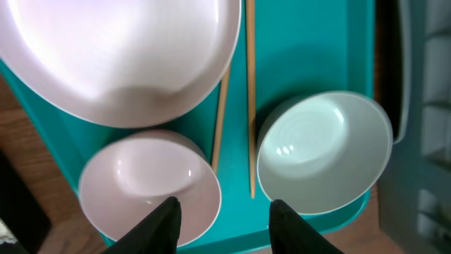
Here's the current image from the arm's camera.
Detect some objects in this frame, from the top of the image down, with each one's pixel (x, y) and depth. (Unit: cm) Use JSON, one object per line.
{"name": "teal tray", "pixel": [302, 46], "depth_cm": 20.3}
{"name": "pink plate", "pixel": [118, 63], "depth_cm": 19.5}
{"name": "wooden chopstick", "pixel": [225, 80], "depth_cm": 20.7}
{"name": "wooden chopstick", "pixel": [251, 112], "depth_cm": 21.7}
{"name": "light green bowl", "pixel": [318, 154], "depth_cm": 24.6}
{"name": "pink bowl", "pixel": [123, 183], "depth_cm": 23.8}
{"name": "black object", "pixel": [20, 211], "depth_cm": 22.5}

